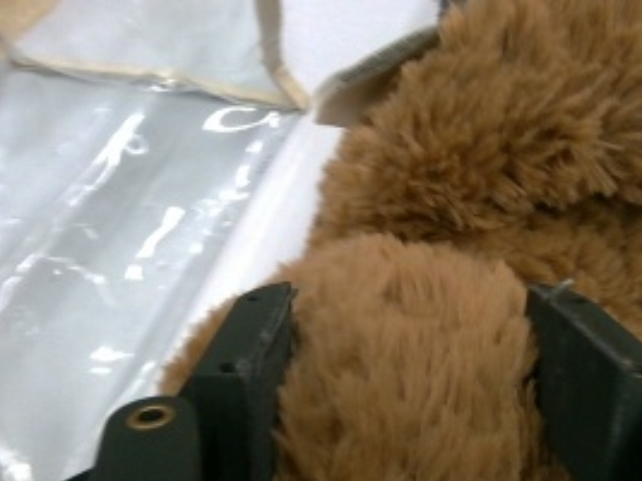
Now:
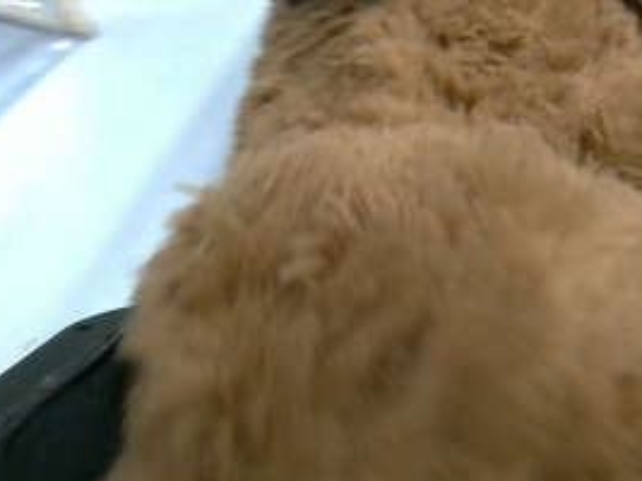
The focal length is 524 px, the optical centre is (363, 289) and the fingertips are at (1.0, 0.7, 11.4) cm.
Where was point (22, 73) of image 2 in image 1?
[258, 154]
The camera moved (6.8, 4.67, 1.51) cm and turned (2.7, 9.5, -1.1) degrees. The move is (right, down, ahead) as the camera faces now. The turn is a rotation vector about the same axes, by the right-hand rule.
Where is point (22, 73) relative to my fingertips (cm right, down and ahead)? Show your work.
Same point in image 1: (258, 154)
Lens distortion: small
With the camera's turn undone = (258, 154) rotated by (-2.7, -9.5, 1.1) degrees = (168, 171)
Disparity in x = 168 - 22 = 146 px
Pixels from centre = 168 - 363 = -195 px
Depth = (focal length * move right - pixels from centre * move ahead) / disparity = (524 * 6.8 - (-195) * 1.51) / 146 = (3563.2 - (-294.45)) / 146 = 3857.65 / 146 = 26.4 cm
Right of the camera ~ -17.4 cm
Down from the camera ~ -11.0 cm
From the fingertips = (right, down, depth) - fingertips = (-17.4, -11.0, 26.4) - (1.0, 0.7, 11.4) = (-18.4, -11.7, 15.0) cm
Between the fingers? no
